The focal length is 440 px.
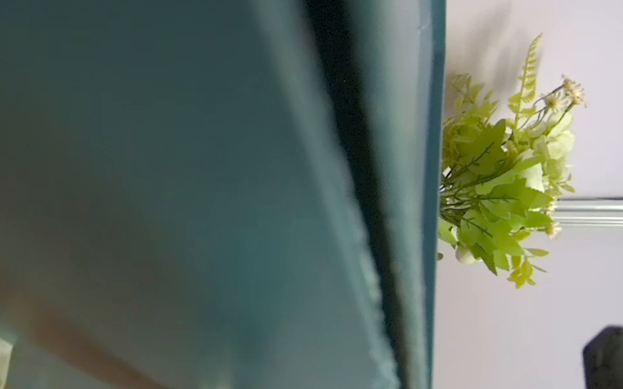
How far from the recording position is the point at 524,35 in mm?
556

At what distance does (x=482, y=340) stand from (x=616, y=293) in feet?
0.567

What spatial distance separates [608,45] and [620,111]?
0.107m

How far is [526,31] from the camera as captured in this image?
55.2cm

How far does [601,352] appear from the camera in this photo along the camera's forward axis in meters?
0.188

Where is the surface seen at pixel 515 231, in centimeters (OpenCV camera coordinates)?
(19.4, 3.8, 51.3)

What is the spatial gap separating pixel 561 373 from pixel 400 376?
0.687 metres

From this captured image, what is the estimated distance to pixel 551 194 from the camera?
51.0 cm

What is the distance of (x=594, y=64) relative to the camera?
580 mm

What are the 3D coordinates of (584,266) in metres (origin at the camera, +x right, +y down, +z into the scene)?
(0.364, 0.099, 0.733)

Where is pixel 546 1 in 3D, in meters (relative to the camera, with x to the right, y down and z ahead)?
(0.216, -0.174, 0.522)

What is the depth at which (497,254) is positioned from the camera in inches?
21.19

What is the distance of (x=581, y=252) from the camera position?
29.25 inches

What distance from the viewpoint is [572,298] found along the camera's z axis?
2.345ft

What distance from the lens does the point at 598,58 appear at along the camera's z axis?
0.573 meters
